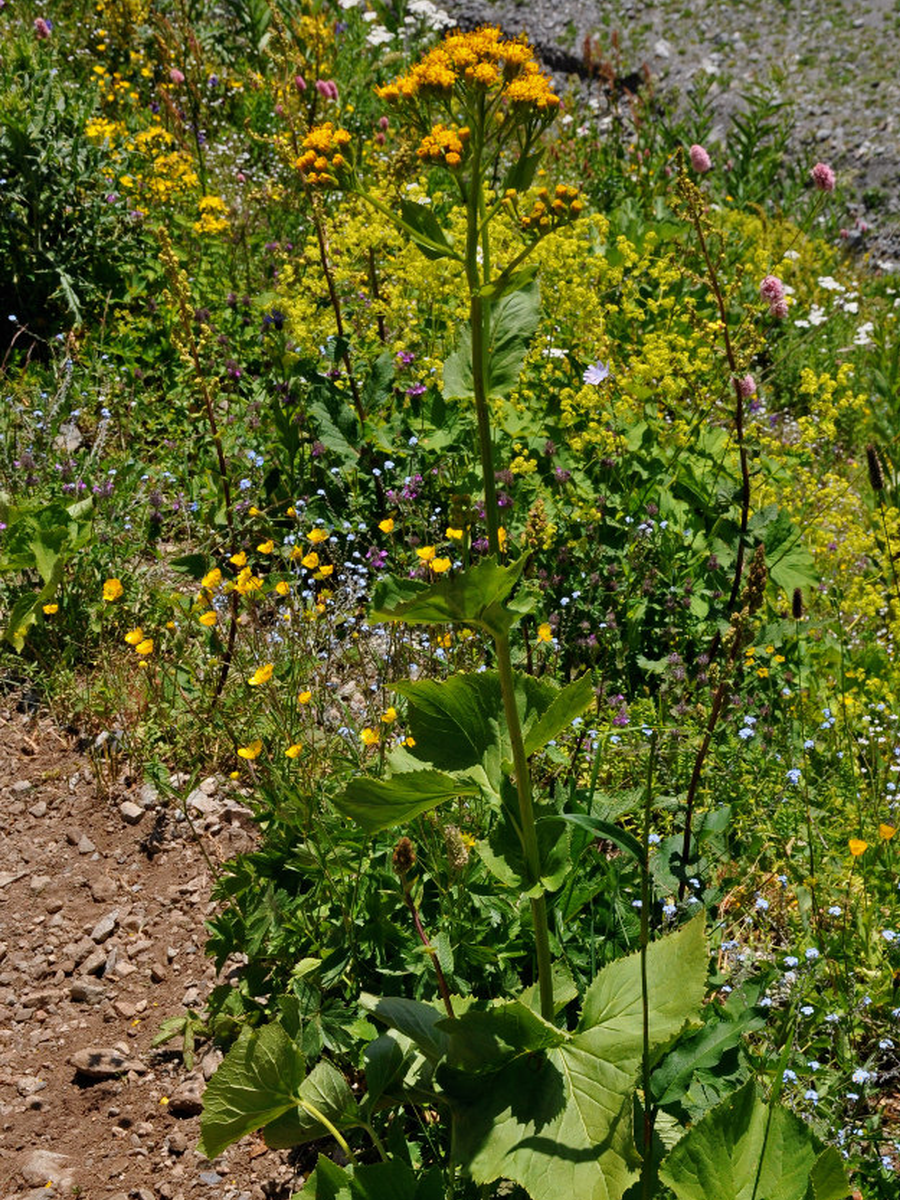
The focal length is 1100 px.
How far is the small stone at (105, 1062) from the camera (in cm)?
246.3
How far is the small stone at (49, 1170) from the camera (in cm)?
228.3
